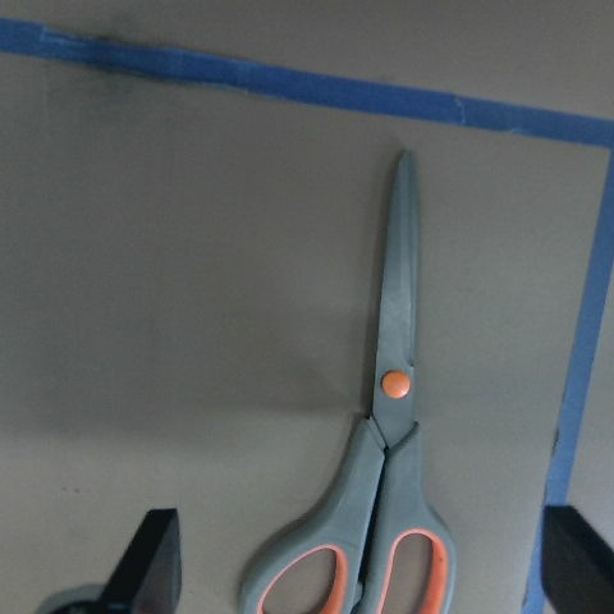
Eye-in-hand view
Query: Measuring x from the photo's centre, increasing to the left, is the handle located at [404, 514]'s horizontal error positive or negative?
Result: negative
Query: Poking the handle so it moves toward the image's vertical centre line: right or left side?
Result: right
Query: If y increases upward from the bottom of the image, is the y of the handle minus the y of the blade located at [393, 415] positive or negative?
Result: negative
